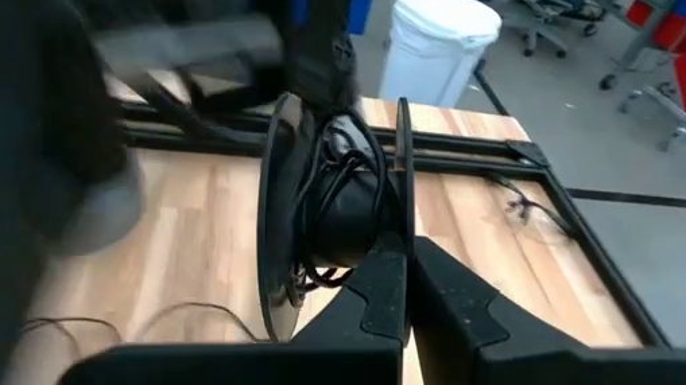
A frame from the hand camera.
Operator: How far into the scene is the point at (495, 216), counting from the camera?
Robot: 59.2 cm
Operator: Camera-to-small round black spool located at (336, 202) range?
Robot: 11.7 cm
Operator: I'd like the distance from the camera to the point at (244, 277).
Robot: 44.6 cm
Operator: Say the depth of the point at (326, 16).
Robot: 47.1 cm
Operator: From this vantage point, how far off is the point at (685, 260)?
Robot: 186.4 cm
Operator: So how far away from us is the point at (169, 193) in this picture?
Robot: 50.7 cm
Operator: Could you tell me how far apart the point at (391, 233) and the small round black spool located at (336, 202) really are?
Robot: 2.0 cm
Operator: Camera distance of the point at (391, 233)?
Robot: 10.5 cm
